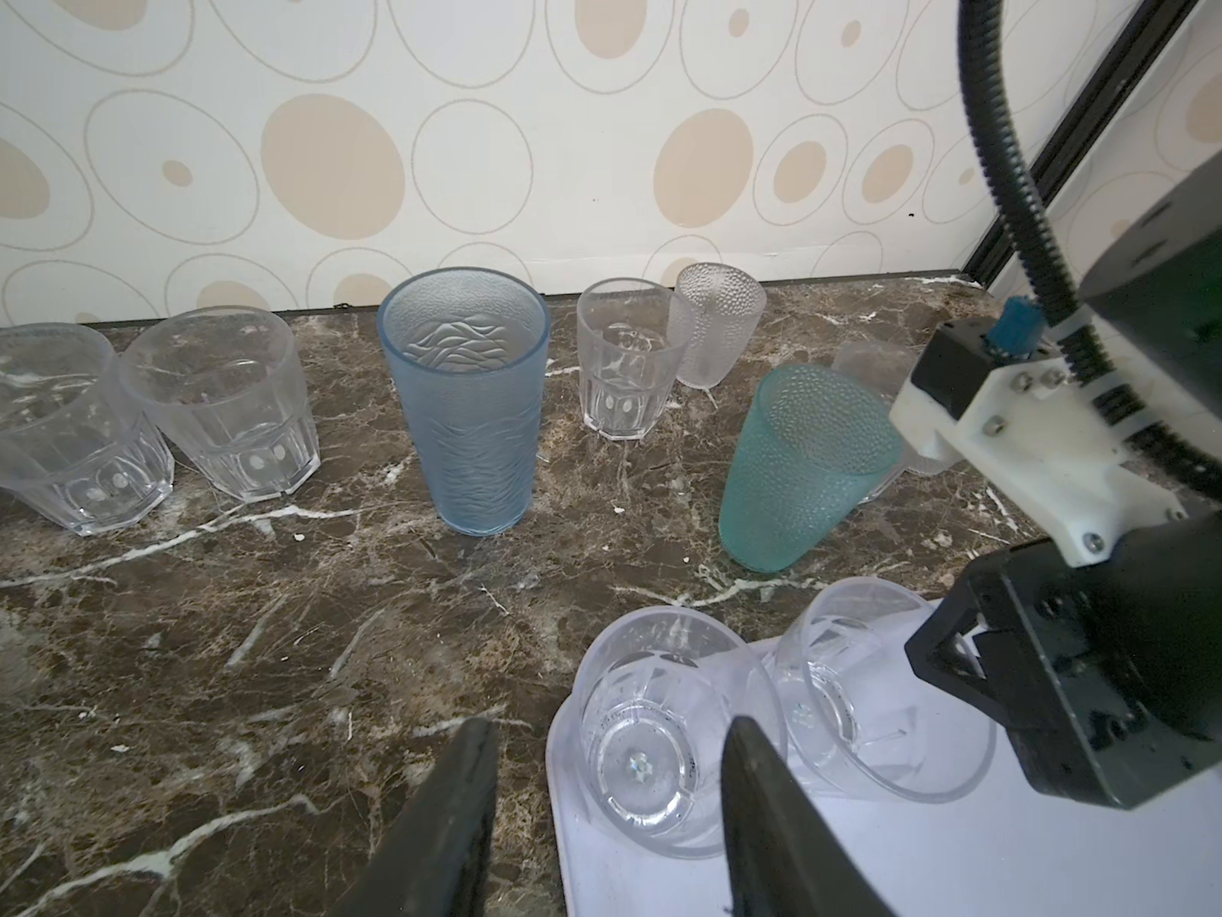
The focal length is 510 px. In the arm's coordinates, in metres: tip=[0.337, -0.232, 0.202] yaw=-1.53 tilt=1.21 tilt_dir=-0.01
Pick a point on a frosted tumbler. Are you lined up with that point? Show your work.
Frosted tumbler: at (64, 437)
Spot straight below the gripper: (546, 882)
Gap right in the picture ≈ -0.265 m
Gap up in the picture ≈ 0.164 m
Picture right, in the arm's axes = (cos(yaw), sin(yaw)) = (cos(-1.53), sin(-1.53)) = (0.041, -0.999)
Picture up, in the arm's axes = (-sin(yaw), cos(yaw)) = (0.999, 0.041)
Move = gap right · picture right + gap up · picture up = -0.265 · (0.041, -0.999) + 0.164 · (0.999, 0.041) = (0.153, 0.271) m
Target = tip + move = (0.337, -0.232) + (0.153, 0.271) = (0.490, 0.039) m
Length of the move = √(0.153² + 0.271²) = 0.311 m
Lined up (within 0.02 m)? 0.311 ≥ 0.02, so no
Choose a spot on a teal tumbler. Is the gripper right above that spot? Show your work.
Teal tumbler: at (818, 450)
Spot straight below the gripper: (546, 882)
Gap right in the picture ≈ 0.124 m
Gap up in the picture ≈ 0.157 m
Picture right, in the arm's axes = (cos(yaw), sin(yaw)) = (cos(-1.53), sin(-1.53)) = (0.041, -0.999)
Picture up, in the arm's axes = (-sin(yaw), cos(yaw)) = (0.999, 0.041)
Move = gap right · picture right + gap up · picture up = 0.124 · (0.041, -0.999) + 0.157 · (0.999, 0.041) = (0.162, -0.117) m
Target = tip + move = (0.337, -0.232) + (0.162, -0.117) = (0.499, -0.349) m
Length of the move = √(0.162² + (-0.117)²) = 0.200 m
Lined up (within 0.02 m)? 0.200 ≥ 0.02, so no
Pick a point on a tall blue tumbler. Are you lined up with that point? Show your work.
Tall blue tumbler: at (461, 319)
Spot straight below the gripper: (546, 882)
Gap right in the picture ≈ -0.070 m
Gap up in the picture ≈ 0.224 m
Picture right, in the arm's axes = (cos(yaw), sin(yaw)) = (cos(-1.53), sin(-1.53)) = (0.041, -0.999)
Picture up, in the arm's axes = (-sin(yaw), cos(yaw)) = (0.999, 0.041)
Move = gap right · picture right + gap up · picture up = -0.070 · (0.041, -0.999) + 0.224 · (0.999, 0.041) = (0.221, 0.079) m
Target = tip + move = (0.337, -0.232) + (0.221, 0.079) = (0.558, -0.153) m
Length of the move = √(0.221² + 0.079²) = 0.235 m
Lined up (within 0.02 m)? 0.235 ≥ 0.02, so no
